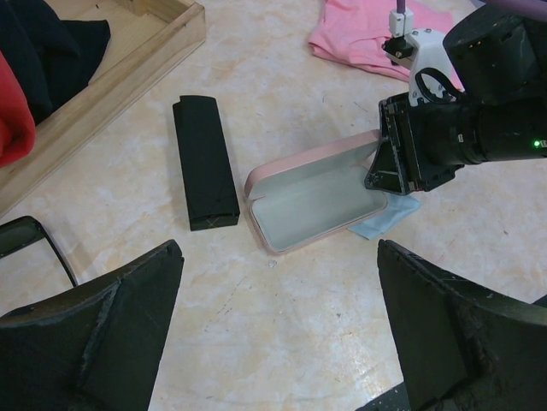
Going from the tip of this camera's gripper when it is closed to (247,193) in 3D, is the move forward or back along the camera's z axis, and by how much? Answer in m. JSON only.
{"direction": "forward", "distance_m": 0.202}

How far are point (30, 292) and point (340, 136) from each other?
398 millimetres

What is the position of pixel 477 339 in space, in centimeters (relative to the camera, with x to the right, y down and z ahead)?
(4.5, 3.0, 7.4)

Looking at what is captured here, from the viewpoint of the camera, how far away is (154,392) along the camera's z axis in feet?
0.988

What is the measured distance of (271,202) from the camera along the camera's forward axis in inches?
15.42

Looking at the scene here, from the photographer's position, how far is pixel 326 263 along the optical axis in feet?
1.247

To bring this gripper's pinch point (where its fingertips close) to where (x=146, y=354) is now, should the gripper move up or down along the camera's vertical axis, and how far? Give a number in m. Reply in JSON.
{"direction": "down", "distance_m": 0.030}

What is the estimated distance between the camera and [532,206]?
46.4 centimetres

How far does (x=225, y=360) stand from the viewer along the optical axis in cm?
32.2

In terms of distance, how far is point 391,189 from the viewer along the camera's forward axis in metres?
0.375

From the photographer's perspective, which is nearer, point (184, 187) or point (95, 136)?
point (184, 187)

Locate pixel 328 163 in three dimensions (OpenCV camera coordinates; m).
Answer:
(0.055, -0.047, 0.365)

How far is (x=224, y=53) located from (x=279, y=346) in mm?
406

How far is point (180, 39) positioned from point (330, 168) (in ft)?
0.872

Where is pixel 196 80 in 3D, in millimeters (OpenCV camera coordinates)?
(-113, -173, 461)

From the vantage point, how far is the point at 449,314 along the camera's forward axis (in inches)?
3.39

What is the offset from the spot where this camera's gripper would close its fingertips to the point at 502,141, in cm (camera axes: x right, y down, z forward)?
(17.3, -6.9, 10.6)

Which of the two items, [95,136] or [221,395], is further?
[95,136]

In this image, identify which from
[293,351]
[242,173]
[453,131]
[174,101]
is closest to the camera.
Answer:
[453,131]

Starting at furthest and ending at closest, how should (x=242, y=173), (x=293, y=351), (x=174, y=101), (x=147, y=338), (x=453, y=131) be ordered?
(x=174, y=101)
(x=242, y=173)
(x=293, y=351)
(x=453, y=131)
(x=147, y=338)

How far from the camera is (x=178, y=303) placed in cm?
33.6

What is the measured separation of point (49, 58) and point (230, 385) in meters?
0.401

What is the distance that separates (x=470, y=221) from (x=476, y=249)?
0.039m

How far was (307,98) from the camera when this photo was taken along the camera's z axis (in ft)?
1.573

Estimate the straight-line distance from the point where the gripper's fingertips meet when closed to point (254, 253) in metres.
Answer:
0.226

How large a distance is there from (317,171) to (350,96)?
0.595ft

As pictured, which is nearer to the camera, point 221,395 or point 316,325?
point 221,395
